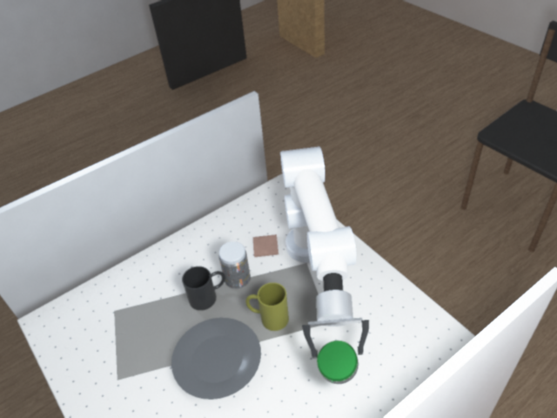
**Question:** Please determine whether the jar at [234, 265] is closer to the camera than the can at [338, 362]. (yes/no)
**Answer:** No.

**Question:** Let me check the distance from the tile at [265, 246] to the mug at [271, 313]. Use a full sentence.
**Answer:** The 3D distance between the tile at [265, 246] and the mug at [271, 313] comes to 1.0 feet.

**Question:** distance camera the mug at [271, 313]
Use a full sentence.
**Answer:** The depth of the mug at [271, 313] is 4.3 feet.

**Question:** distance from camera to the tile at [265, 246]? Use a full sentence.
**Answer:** The range from the camera to the tile at [265, 246] is 5.2 feet.

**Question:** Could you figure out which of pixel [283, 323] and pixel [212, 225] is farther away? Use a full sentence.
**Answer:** Comparing pixel [283, 323] with pixel [212, 225], the object at greater depth is pixel [212, 225].

